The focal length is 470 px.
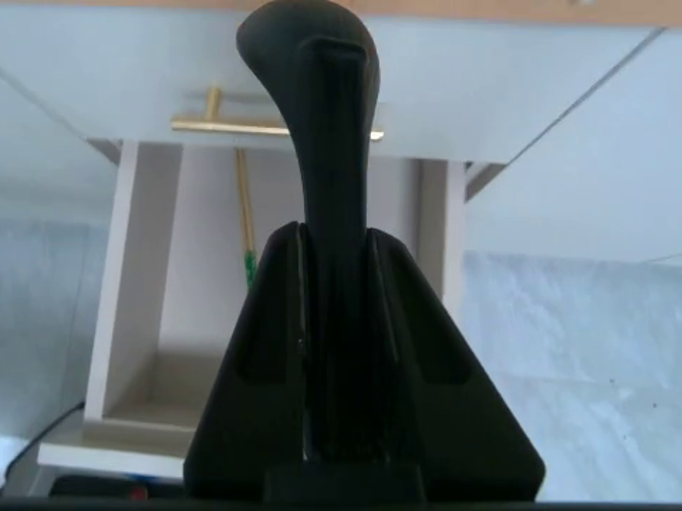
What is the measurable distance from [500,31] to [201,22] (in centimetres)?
16.5

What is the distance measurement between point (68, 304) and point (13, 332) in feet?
0.434

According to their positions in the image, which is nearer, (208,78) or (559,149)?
(208,78)

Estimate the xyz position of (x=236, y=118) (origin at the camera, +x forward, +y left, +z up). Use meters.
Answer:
(0.371, 0.085, 0.112)

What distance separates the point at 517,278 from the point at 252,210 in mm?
589

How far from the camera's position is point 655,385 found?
953mm

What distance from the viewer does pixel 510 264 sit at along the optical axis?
3.132 feet

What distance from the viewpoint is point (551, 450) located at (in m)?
0.938

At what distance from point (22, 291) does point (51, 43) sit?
33.08 inches

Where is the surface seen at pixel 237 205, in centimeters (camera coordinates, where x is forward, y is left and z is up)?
(61.1, 13.8, 6.8)

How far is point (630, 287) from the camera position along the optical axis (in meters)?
0.961

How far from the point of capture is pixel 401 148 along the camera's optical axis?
17.30 inches

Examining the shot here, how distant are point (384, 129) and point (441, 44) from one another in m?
0.130

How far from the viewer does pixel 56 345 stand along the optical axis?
912mm

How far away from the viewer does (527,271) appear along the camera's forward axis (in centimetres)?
95.5

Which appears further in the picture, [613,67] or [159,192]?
[159,192]

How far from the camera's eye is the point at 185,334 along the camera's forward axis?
0.579m

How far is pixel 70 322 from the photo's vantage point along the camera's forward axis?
36.07 inches

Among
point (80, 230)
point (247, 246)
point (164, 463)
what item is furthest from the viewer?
point (80, 230)

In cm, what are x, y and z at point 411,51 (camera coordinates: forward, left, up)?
(28.2, -4.2, 12.2)

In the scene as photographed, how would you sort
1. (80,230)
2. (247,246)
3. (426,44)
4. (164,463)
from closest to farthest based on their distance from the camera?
(426,44)
(164,463)
(247,246)
(80,230)

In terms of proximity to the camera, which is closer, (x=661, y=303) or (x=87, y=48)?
(x=87, y=48)

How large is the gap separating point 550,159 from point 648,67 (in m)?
0.166
